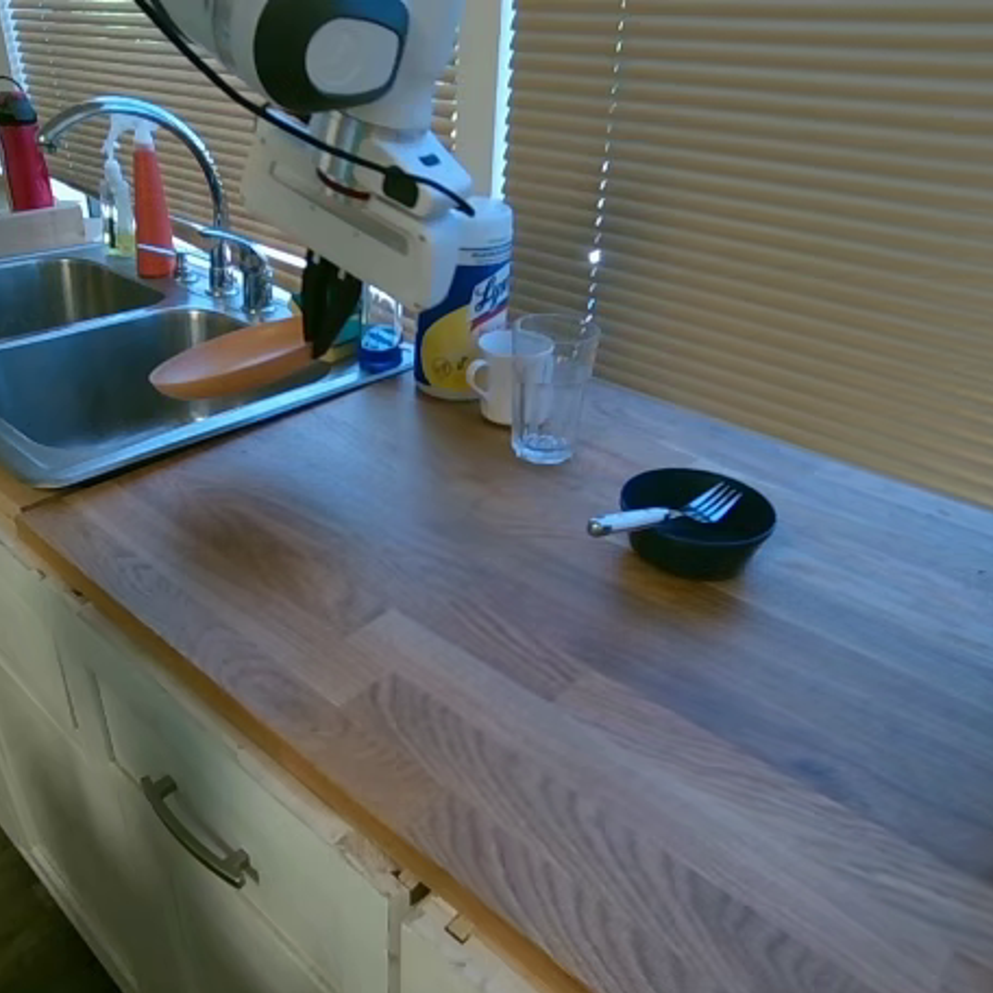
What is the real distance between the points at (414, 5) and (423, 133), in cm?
9.6
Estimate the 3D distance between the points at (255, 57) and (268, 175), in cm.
18.3
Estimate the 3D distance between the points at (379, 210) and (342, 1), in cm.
16.6
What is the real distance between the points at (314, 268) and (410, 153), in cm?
14.1
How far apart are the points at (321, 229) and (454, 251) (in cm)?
11.3
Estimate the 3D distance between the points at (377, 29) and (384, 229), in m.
0.156
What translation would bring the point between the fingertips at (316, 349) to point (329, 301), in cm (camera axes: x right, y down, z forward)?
1.6, -3.2, -4.8
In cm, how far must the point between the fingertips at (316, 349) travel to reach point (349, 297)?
6.7
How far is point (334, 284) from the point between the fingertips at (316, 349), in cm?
7.6
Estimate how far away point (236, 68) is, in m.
0.552
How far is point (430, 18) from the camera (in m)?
0.575
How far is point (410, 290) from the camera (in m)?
0.678
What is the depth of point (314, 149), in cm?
64.1
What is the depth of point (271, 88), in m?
0.538
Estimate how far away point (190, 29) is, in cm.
56.5
